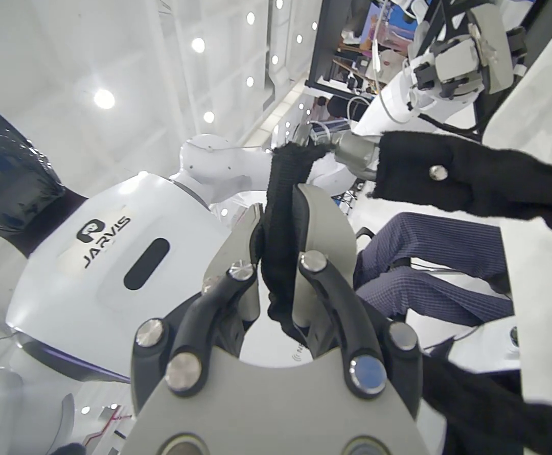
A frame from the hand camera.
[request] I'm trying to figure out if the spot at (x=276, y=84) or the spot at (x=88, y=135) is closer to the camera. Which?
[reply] The spot at (x=88, y=135)
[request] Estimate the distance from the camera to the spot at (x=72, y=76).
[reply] Approx. 2.85 m
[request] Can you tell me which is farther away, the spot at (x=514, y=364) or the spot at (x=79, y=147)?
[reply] The spot at (x=79, y=147)
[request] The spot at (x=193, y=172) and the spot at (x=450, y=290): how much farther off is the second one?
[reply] Approx. 0.32 m
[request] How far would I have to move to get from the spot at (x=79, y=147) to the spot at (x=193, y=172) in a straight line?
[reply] Approx. 3.97 m
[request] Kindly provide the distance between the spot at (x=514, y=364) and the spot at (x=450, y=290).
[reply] Approx. 0.32 m
